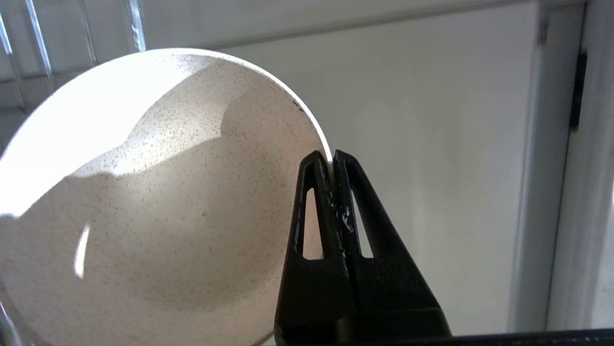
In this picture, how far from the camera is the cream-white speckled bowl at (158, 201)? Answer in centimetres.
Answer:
18.1 centimetres.
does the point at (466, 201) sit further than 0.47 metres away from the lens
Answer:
No.
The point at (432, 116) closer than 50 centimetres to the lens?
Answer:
Yes.
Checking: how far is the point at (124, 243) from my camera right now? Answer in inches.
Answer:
6.8 inches.
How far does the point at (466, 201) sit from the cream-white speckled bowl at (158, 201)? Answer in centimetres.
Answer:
20.4 centimetres.
